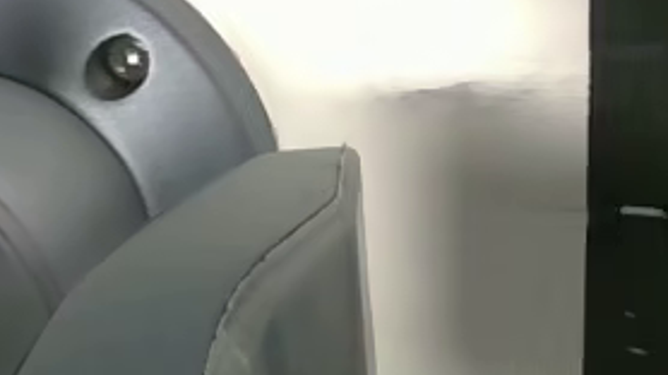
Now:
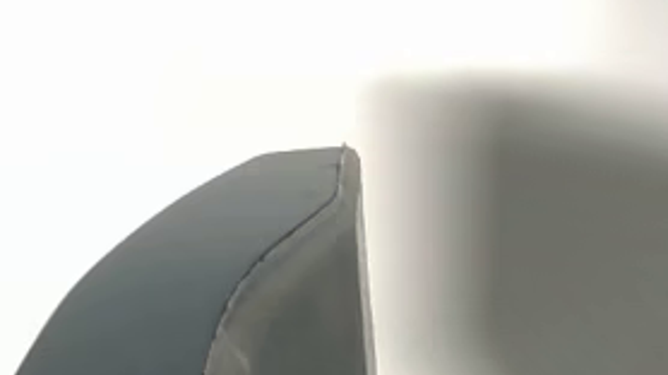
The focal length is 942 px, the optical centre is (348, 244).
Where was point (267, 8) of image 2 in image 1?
out of view
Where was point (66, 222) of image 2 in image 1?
out of view
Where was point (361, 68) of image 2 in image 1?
out of view
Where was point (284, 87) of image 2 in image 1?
out of view
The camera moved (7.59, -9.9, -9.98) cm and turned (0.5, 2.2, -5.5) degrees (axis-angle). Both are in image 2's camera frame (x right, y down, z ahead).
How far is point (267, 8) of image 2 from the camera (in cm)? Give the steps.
Match in image 1: out of view, so can't triangulate
Depth ≈ 19.6 cm
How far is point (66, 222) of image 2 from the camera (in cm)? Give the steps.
Match in image 1: out of view, so can't triangulate
Depth ≈ 24.2 cm
